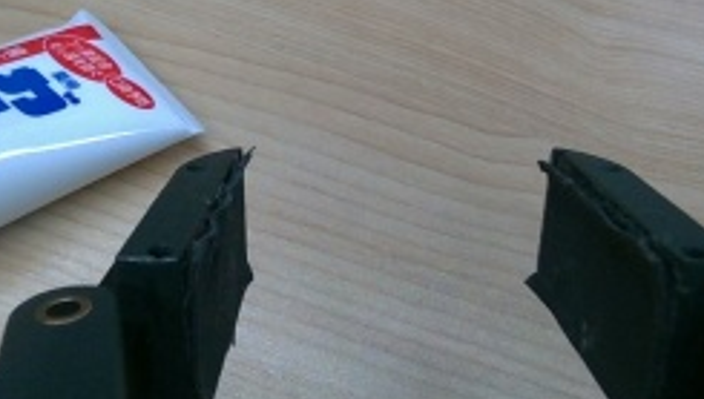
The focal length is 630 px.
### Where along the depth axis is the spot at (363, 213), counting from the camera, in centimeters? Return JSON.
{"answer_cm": 16.8}

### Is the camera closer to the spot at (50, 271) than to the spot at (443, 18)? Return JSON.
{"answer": true}

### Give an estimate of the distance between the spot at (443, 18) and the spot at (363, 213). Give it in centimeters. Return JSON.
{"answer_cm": 8.1}

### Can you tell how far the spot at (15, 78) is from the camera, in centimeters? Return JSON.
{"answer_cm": 15.7}

